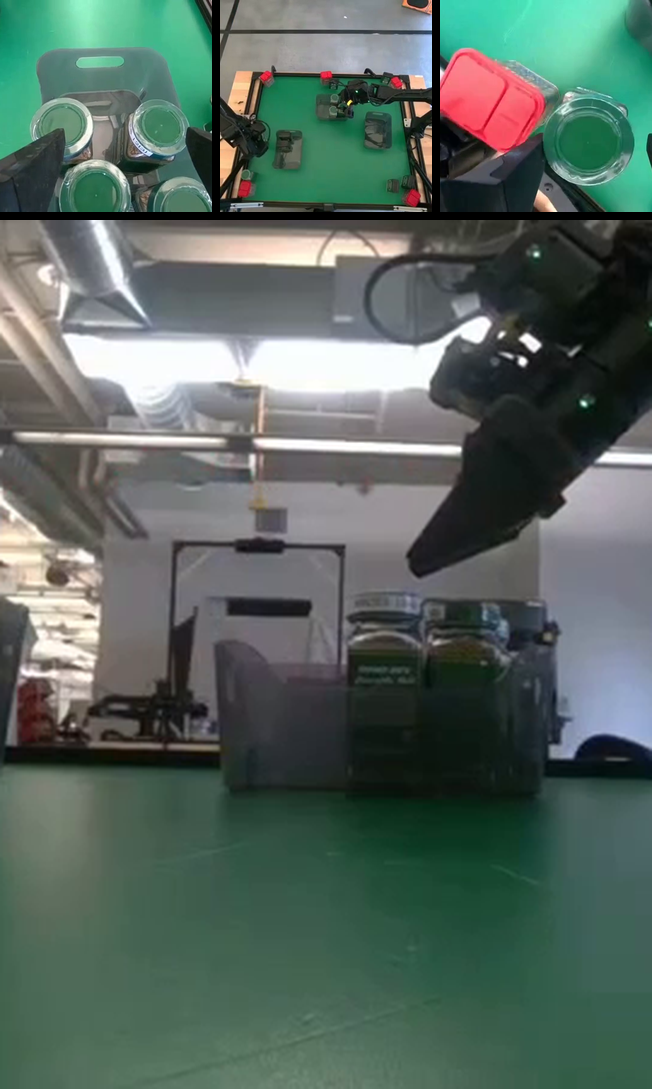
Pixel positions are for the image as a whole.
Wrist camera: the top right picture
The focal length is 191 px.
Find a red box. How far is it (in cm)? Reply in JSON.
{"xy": [490, 106], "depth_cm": 11.9}
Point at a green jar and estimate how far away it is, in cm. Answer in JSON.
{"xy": [588, 140], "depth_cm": 9.9}
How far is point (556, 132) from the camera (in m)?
0.10
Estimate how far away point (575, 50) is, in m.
0.19
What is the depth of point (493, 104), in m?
0.12
